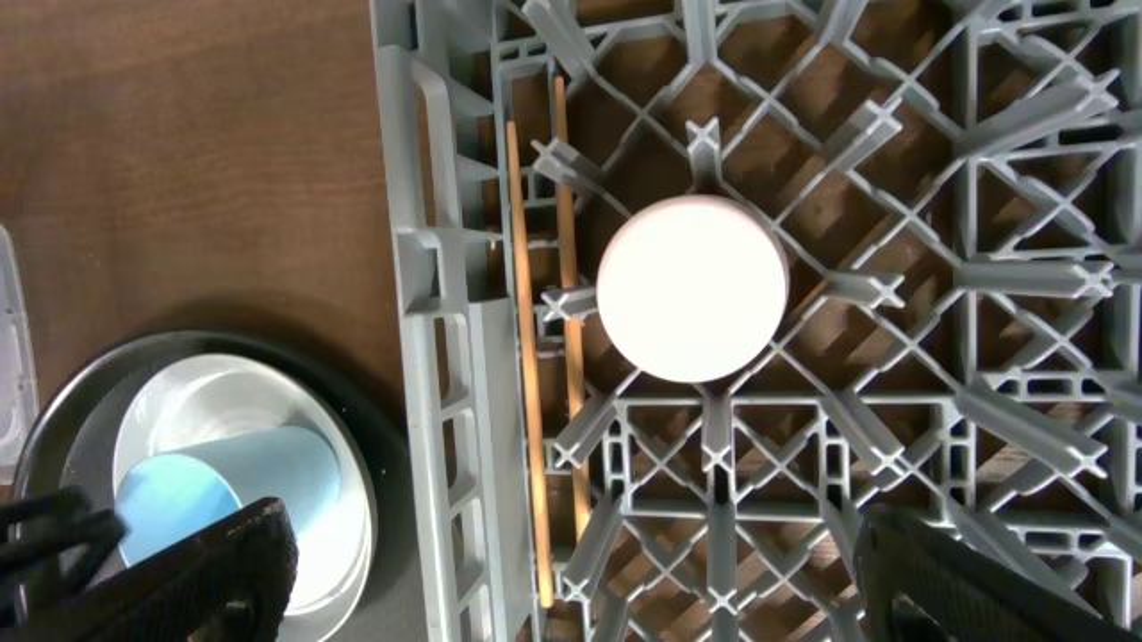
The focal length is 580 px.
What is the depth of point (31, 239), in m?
0.398
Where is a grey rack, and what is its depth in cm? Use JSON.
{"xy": [430, 357], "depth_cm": 21.6}
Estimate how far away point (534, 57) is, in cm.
27.7
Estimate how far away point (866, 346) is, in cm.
26.4
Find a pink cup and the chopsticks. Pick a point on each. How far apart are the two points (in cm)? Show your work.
Pink cup: pixel (695, 291), depth ≈ 17.6 cm
Chopsticks: pixel (530, 357), depth ≈ 28.3 cm
Offset in the image plane ≈ 6.2 cm
Depth offset = 28.3 - 17.6 = 10.7 cm
Straight-line distance = √(offset in the image plane² + depth offset²) = √(6.2² + 10.7²) = 12.4 cm
